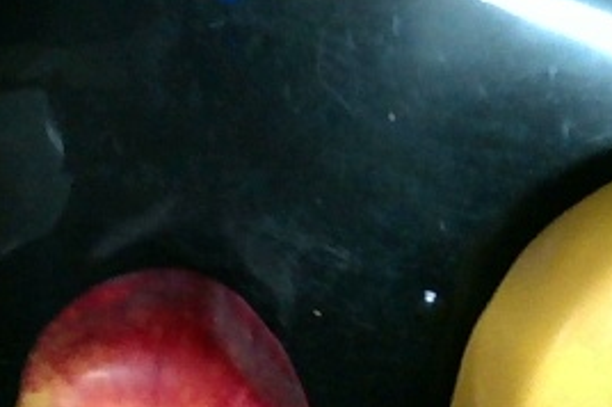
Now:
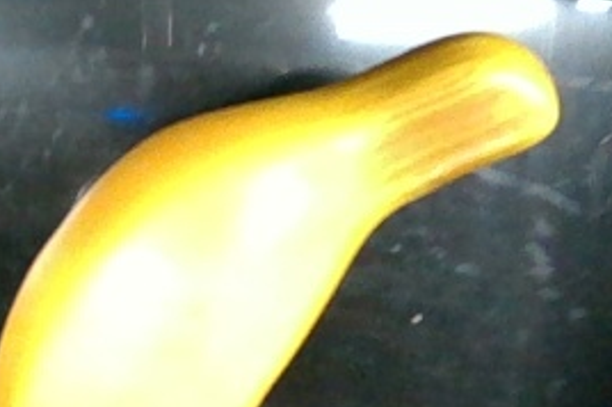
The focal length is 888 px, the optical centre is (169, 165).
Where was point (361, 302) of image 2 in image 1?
out of view
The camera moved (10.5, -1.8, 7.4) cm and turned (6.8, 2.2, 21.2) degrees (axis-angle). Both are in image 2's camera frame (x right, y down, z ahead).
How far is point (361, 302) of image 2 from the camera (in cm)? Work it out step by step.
Same point in image 1: out of view, so can't triangulate
Depth ~ 16.4 cm
